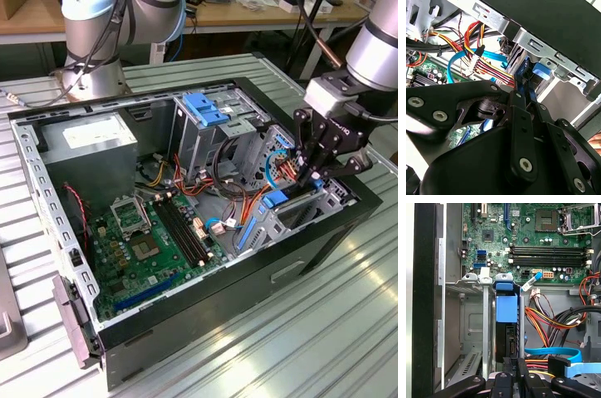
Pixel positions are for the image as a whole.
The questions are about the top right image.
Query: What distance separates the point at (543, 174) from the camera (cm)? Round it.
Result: 7 cm
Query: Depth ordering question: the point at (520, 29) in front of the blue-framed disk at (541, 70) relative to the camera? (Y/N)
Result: Y
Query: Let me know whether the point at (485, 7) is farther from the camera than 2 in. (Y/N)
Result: Y
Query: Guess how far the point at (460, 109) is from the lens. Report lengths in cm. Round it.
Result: 9 cm
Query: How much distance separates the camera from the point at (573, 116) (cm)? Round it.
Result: 17 cm
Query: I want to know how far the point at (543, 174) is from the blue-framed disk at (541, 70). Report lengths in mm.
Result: 91 mm
